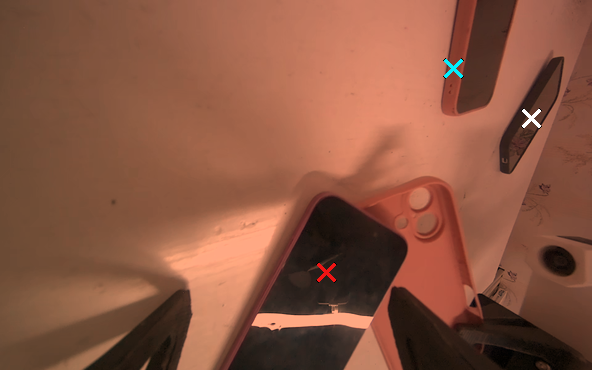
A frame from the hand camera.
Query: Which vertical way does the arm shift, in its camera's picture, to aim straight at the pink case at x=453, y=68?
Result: Up.
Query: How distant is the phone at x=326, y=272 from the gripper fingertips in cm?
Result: 3.5 cm.
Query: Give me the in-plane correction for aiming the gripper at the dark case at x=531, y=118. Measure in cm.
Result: Right 33.1 cm / up 3.2 cm.
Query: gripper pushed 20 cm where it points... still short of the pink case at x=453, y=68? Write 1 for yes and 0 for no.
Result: 0
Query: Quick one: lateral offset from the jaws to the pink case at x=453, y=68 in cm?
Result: Right 12.2 cm.
